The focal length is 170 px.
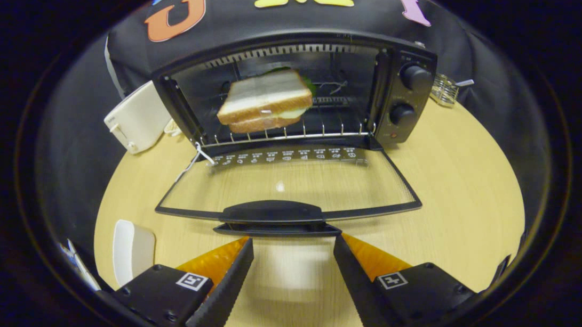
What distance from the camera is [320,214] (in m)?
0.143

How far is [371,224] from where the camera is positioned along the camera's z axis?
6.99 inches

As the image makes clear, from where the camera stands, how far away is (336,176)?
223 mm

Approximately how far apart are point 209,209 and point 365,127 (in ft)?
0.820

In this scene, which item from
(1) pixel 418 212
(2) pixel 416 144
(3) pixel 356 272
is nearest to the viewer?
(3) pixel 356 272

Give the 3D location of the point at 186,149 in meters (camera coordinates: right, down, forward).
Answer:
(-0.223, -0.036, 0.320)

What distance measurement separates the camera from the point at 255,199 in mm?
212

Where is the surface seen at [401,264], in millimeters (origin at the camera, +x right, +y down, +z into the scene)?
(74, 76, 76)

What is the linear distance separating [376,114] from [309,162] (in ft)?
0.391

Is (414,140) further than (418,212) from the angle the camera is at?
Yes

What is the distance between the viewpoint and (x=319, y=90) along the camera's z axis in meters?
0.278

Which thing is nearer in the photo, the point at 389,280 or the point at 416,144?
the point at 389,280

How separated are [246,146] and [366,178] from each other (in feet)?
0.566

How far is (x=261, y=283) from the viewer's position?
0.142 meters

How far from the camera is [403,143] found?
25.4 centimetres

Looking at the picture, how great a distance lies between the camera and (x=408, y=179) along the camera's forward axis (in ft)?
0.684

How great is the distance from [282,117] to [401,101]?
0.151 meters

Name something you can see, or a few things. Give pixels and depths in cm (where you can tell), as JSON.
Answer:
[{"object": "table", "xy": [461, 189]}, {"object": "white plate", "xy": [132, 250]}, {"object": "small wire rack", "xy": [445, 90]}, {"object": "white toaster", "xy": [135, 119]}, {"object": "black toaster oven", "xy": [407, 91], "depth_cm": 15.3}]
